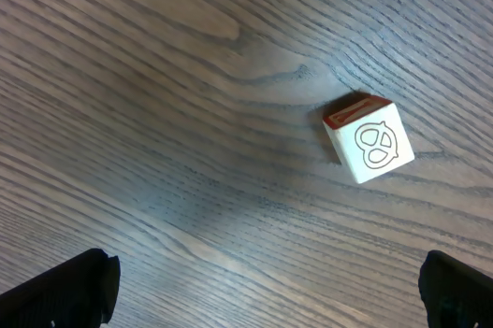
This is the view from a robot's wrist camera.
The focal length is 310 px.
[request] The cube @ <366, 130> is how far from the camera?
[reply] 13.9 centimeters, roughly.
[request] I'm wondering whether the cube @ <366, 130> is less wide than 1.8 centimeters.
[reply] no
